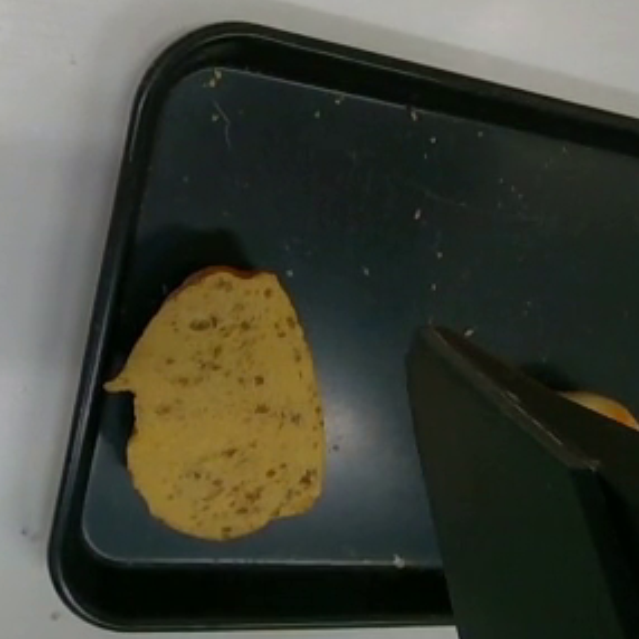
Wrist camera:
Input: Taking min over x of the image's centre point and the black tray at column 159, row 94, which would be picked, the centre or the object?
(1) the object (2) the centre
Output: 1
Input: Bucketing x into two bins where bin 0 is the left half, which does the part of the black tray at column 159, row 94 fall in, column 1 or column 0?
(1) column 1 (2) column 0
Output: 2
